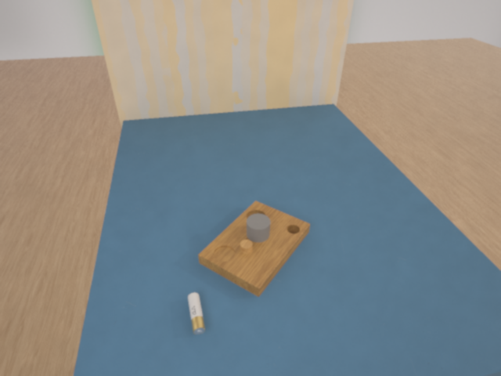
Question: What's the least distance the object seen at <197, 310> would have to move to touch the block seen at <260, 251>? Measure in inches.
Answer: 2.3in.

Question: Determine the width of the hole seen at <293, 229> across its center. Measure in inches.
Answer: 1.0in.

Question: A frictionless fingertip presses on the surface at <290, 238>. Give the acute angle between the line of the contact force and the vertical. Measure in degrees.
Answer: 0°.

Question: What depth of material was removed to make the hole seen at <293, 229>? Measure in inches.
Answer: 0.8in.

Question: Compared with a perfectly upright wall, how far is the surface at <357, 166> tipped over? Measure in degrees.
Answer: 90°.

